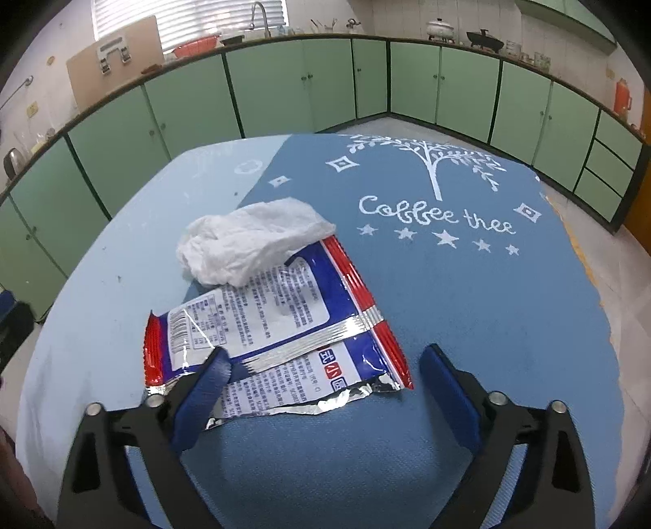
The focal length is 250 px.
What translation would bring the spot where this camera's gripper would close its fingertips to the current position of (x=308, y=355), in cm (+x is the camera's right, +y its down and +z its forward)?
(-0.9, -0.2, -2.1)

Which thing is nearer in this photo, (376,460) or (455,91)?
(376,460)

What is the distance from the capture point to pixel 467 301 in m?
0.13

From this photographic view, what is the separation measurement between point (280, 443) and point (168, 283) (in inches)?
5.25

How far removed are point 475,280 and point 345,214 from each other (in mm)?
103

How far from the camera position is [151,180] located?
291 mm

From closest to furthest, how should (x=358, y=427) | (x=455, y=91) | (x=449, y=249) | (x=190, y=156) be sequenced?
(x=358, y=427)
(x=449, y=249)
(x=190, y=156)
(x=455, y=91)

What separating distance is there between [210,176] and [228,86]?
1.18 meters

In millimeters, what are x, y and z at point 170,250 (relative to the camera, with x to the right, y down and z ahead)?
(-129, -22, 178)

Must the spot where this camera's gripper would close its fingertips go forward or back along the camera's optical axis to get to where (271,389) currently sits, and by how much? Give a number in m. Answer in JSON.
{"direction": "back", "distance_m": 0.026}

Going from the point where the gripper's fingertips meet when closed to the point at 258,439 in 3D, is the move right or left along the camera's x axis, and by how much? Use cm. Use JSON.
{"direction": "left", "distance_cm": 3.2}

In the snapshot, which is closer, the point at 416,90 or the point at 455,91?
the point at 455,91

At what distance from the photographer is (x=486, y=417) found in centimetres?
5.8

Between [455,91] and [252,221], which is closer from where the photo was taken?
[252,221]

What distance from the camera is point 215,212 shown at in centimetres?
20.2

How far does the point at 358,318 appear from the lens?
115mm

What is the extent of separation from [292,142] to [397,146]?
0.421 ft

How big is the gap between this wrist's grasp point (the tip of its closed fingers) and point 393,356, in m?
0.04

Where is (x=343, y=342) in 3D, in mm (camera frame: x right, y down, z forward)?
(8, 29, 109)

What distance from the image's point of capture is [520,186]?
0.651 feet

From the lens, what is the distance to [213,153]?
0.983 feet

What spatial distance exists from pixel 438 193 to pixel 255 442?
219 millimetres

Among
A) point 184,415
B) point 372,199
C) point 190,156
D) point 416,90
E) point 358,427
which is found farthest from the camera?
point 416,90

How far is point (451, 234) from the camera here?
161 millimetres

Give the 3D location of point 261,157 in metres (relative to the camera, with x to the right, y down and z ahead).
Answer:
(-0.075, -0.141, 0.262)

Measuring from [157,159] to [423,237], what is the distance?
4.355 ft

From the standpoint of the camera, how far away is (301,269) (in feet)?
0.42
